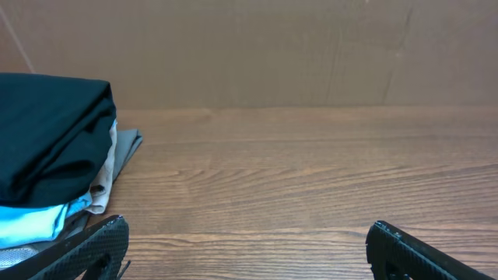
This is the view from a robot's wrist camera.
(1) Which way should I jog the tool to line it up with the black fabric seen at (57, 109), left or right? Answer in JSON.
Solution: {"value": "left"}
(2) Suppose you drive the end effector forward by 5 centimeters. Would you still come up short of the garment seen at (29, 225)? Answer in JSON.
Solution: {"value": true}
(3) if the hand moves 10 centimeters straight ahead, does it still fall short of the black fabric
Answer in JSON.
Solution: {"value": true}
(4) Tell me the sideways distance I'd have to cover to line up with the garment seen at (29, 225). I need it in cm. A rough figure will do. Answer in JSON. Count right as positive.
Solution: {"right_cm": -22}
